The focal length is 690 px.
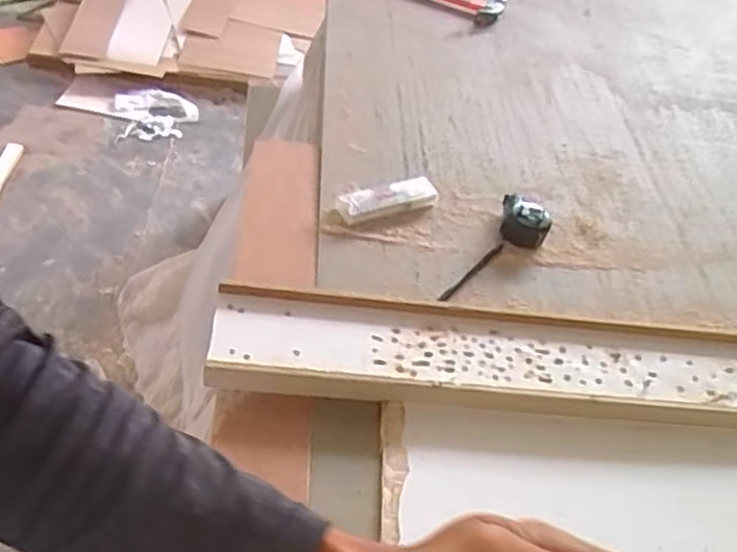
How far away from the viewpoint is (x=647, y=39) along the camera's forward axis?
1156 millimetres

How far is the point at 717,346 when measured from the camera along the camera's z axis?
0.728 metres

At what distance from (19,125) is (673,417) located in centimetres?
196.2

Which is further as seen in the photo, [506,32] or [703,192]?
[506,32]

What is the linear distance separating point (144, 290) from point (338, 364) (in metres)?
1.119

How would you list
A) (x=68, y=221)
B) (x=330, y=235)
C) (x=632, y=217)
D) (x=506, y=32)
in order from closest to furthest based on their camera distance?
(x=330, y=235)
(x=632, y=217)
(x=506, y=32)
(x=68, y=221)

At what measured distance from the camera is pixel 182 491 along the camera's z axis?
1.023 ft

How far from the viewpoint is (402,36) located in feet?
3.856

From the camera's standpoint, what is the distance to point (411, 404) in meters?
0.648

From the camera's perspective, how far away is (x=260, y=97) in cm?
158.6

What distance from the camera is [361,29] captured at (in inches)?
43.88

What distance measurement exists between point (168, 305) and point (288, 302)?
3.331 ft

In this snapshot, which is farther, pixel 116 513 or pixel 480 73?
pixel 480 73

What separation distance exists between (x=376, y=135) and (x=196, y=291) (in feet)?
2.686

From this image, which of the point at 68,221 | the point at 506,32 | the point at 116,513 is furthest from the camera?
the point at 68,221

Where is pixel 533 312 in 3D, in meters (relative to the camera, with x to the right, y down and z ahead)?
(0.170, 0.038, 0.720)

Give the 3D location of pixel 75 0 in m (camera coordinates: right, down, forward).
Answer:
(-1.021, -0.961, 2.378)

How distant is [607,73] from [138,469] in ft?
3.371

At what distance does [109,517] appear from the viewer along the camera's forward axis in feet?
1.007

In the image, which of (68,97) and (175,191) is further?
(68,97)

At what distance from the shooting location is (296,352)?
659mm

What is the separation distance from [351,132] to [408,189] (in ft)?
0.528

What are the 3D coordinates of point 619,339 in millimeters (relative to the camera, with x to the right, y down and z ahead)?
(258, 65, 721)
